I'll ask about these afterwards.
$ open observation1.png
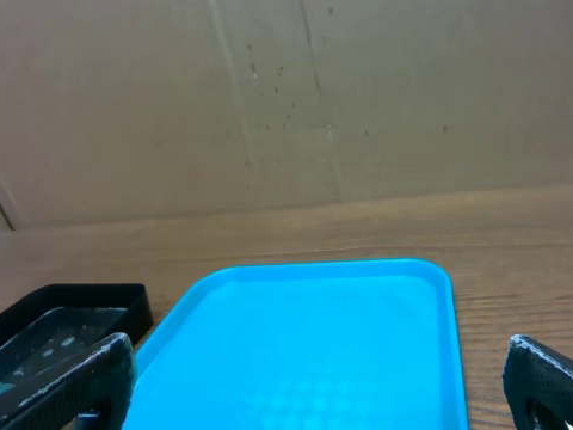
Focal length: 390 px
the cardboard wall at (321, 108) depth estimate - 58.7 cm
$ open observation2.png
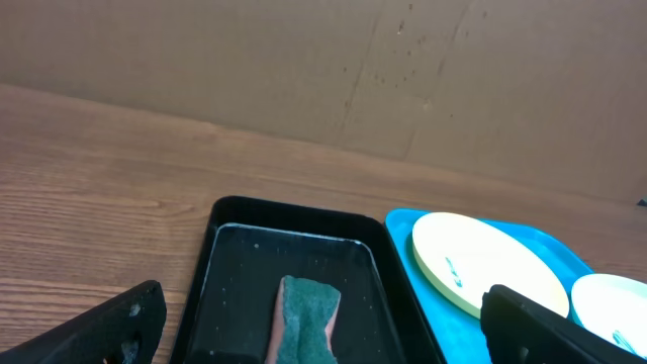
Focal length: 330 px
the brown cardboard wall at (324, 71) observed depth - 56.5 cm
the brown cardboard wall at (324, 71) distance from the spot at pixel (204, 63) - 19.7 cm
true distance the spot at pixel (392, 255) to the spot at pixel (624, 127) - 71.3 cm
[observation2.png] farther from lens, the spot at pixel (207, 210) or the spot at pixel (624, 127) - The spot at pixel (624, 127)
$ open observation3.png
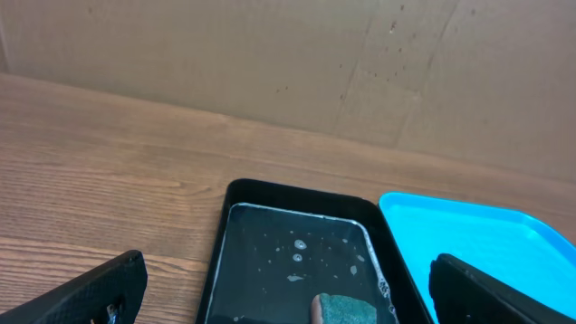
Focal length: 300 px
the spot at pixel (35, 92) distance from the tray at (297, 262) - 53.2 cm
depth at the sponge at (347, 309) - 24.2 cm
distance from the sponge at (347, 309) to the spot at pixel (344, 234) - 11.8 cm
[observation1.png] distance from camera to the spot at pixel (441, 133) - 54.2 cm
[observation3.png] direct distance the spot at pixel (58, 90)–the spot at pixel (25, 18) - 12.4 cm
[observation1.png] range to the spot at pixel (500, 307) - 33.4 cm
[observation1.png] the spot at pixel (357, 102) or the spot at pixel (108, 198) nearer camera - The spot at pixel (357, 102)
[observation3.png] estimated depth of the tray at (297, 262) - 30.2 cm
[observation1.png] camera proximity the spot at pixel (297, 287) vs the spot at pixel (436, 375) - The spot at pixel (436, 375)
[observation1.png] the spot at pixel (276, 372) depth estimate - 33.7 cm
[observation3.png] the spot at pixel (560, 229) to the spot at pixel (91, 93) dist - 87.0 cm
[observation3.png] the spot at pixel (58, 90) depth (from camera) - 52.9 cm
